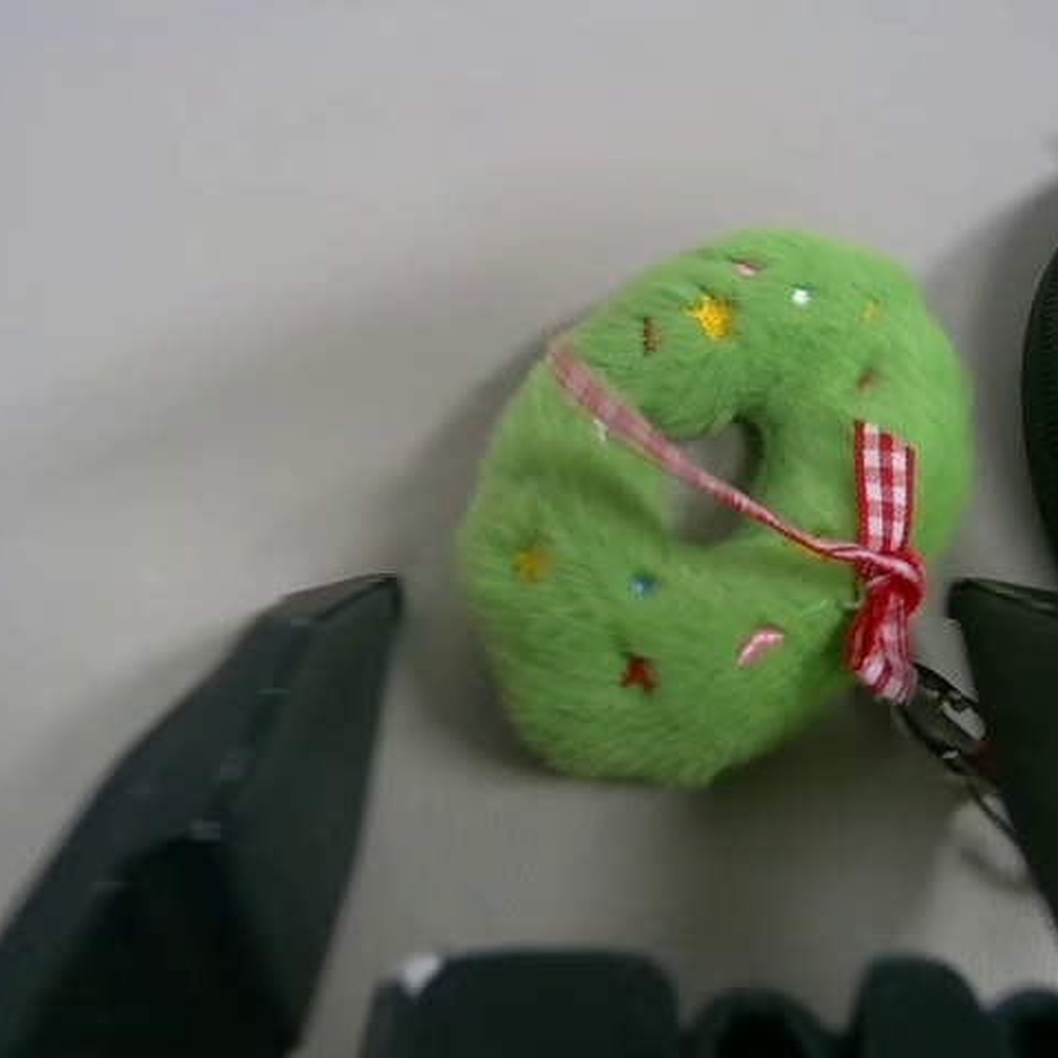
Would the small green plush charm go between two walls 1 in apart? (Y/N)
N

